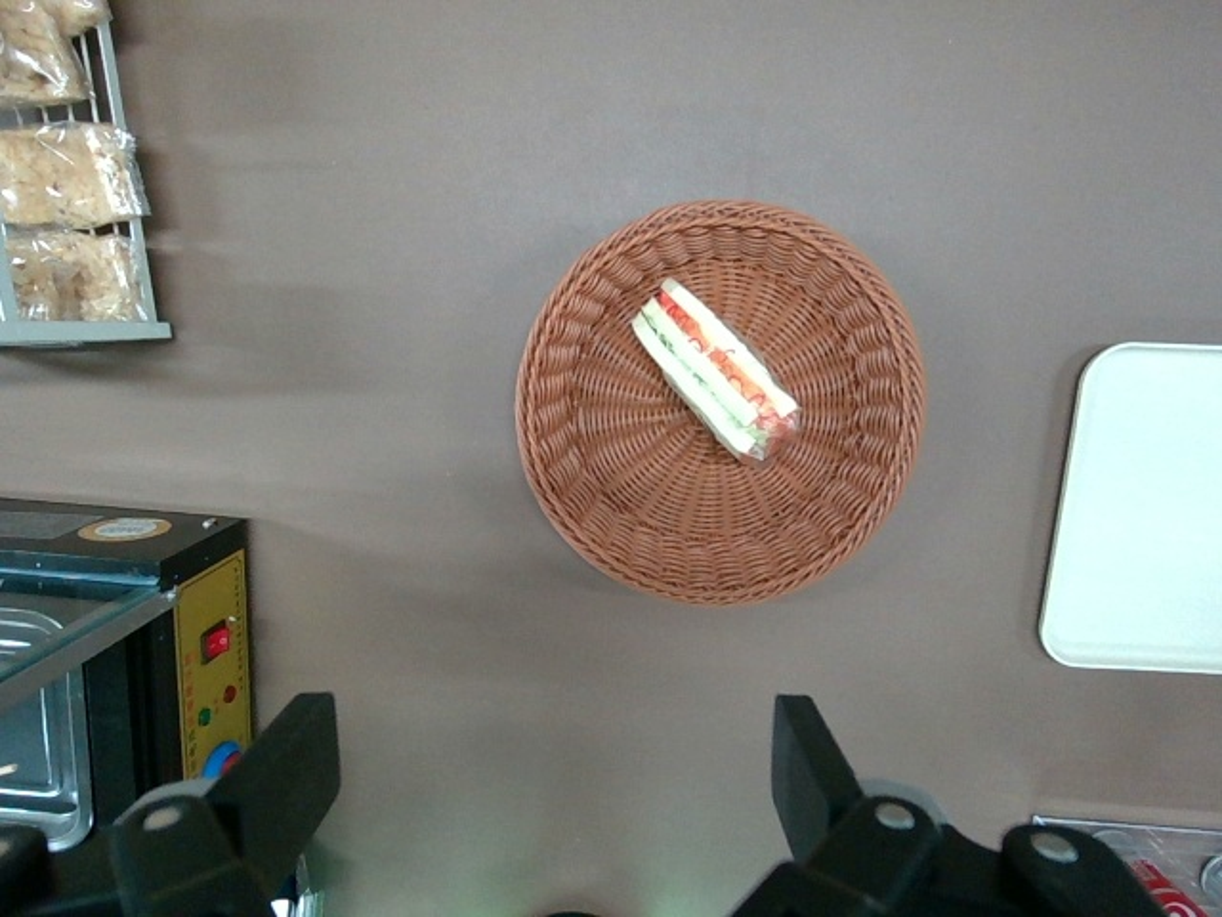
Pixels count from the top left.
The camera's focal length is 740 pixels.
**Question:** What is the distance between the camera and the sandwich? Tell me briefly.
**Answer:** Somewhere near 19.1 inches.

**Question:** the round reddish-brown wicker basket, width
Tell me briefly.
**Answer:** Looks like 11.4 inches.

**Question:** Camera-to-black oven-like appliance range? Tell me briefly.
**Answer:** Approximately 19.5 inches.

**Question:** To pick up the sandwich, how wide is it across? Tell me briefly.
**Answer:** Roughly 2.1 inches.

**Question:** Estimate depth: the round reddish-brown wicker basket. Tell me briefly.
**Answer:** Close to 23.0 inches.

